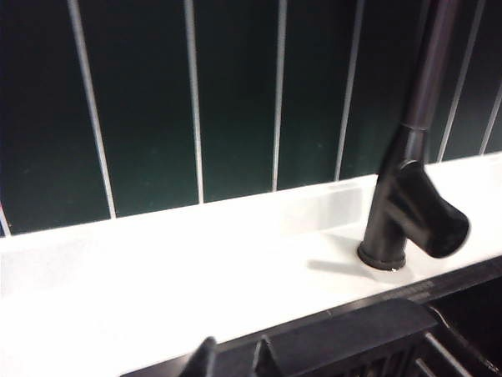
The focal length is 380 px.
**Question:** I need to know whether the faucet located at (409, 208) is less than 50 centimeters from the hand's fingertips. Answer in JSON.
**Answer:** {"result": true}

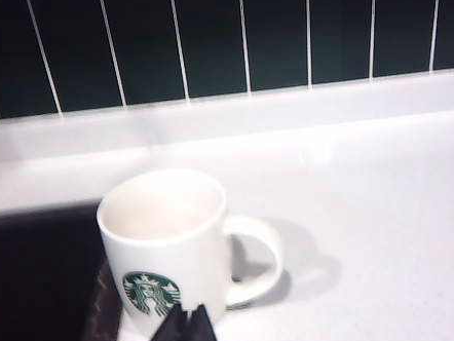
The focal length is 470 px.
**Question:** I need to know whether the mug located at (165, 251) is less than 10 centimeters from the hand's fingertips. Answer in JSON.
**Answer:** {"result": false}

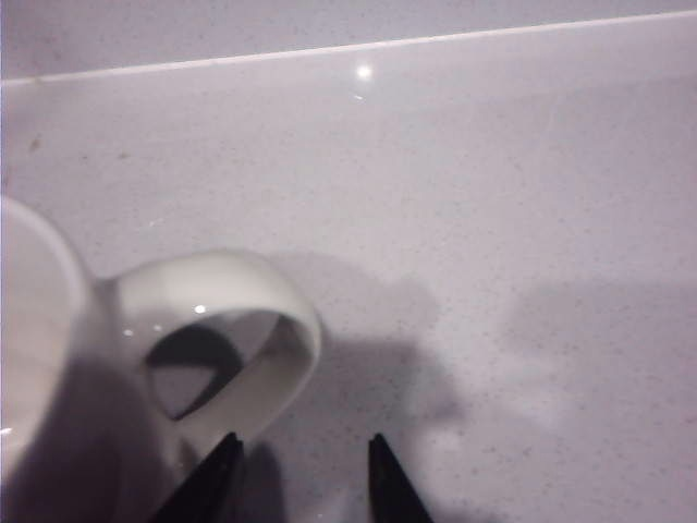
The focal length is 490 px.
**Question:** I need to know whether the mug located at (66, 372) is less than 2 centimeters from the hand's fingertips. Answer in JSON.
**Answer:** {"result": false}

